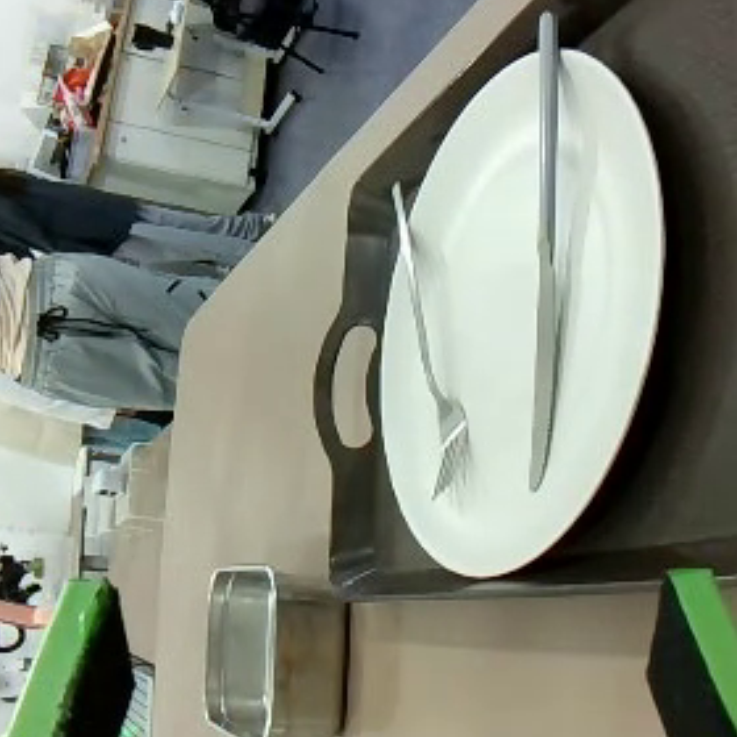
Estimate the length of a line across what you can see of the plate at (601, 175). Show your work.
Actual span ~ 26.0 cm
Edge pixels: (499, 574), (547, 15)
Apparent span = sqrt((547 - 499)**2 + (574 - 15)**2) = 561 px
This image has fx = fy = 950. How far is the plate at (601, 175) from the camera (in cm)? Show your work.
Depth = focal length * actual span / apparent span = 950 * 26.0 / 561 = 44.0 cm
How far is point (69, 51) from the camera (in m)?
4.42
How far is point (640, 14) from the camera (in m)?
0.42
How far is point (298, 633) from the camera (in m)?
0.60
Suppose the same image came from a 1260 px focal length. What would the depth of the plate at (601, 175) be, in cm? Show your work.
Depth = focal length * actual span / apparent span = 1260 * 26.0 / 561 = 58.4 cm
